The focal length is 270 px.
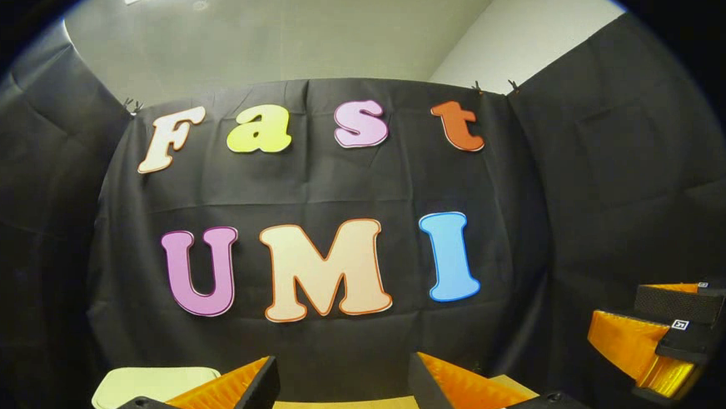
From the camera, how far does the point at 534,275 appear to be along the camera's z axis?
0.689m

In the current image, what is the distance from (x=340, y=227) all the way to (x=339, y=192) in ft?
0.414

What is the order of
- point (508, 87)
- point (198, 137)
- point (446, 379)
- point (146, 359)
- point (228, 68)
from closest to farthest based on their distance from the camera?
point (446, 379), point (146, 359), point (198, 137), point (508, 87), point (228, 68)

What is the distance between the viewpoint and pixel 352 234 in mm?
713

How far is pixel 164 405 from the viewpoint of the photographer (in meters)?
0.044

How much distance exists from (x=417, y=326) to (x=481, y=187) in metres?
0.527

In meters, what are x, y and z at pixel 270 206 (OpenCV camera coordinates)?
(-0.266, 0.001, 0.733)

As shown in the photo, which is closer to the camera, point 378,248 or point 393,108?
point 378,248

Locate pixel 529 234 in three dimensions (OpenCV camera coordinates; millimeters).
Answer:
(545, 91, 741)

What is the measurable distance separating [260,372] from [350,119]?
3.000 feet

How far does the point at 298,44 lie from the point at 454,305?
2297 millimetres

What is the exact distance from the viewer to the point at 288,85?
0.966m

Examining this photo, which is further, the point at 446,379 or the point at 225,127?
the point at 225,127

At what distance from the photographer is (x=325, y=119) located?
0.894 m

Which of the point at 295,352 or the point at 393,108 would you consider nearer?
the point at 295,352

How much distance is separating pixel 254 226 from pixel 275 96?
1.974 feet

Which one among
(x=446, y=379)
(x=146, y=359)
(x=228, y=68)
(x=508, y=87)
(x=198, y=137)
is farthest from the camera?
(x=228, y=68)

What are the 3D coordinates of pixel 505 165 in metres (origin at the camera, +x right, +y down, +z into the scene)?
(0.501, -0.170, 0.837)

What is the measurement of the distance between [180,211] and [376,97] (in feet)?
2.721

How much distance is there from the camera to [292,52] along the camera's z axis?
1.876m

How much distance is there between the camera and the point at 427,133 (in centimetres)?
87.6

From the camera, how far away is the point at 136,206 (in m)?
0.681

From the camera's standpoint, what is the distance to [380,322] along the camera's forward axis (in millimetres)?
633
